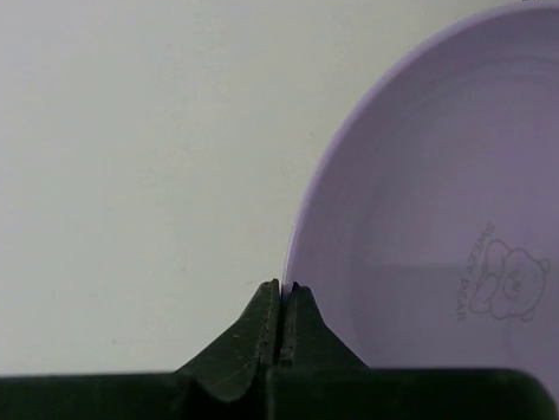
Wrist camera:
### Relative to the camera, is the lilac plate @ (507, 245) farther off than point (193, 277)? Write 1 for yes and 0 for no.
0

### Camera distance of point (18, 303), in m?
Maybe 0.41 m.

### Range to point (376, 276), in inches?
Estimated at 6 in.

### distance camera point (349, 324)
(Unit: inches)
Its depth is about 6 in.

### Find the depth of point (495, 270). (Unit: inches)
Looks like 6 in.

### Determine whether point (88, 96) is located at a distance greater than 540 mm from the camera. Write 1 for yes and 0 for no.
0

